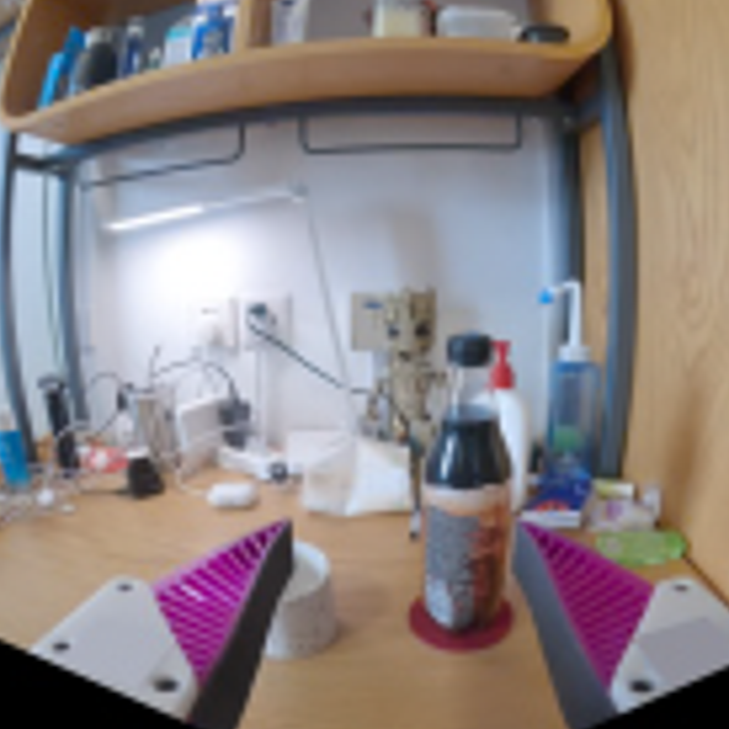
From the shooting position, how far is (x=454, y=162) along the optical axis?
676 mm

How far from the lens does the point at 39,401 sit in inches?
28.59

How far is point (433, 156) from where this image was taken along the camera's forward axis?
0.677 m

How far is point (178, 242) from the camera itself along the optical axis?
729mm

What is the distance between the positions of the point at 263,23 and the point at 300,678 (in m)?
0.670

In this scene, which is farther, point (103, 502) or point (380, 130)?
point (380, 130)

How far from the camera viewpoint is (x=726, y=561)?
292mm

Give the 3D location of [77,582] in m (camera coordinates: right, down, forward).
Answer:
(-0.306, 0.231, 0.375)

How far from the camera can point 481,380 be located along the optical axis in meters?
0.299

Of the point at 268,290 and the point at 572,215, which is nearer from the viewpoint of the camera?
the point at 572,215

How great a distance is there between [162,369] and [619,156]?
2.511 ft

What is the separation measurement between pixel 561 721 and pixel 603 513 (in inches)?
11.19

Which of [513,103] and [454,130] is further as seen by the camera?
[454,130]

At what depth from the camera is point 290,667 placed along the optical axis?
29.8 centimetres

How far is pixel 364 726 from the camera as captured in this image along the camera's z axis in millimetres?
241

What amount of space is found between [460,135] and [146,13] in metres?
0.671

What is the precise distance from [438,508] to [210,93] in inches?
21.11

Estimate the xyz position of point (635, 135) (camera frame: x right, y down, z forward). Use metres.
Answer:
(0.317, -0.269, 0.430)

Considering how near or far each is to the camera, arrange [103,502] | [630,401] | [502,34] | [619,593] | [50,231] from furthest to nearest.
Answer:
[50,231], [103,502], [630,401], [502,34], [619,593]

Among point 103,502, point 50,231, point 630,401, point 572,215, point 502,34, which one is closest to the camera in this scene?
point 502,34

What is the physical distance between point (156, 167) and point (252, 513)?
594mm

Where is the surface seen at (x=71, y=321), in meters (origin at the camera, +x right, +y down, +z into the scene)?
(-0.550, -0.072, 0.740)

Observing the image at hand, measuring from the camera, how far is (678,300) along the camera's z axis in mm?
396
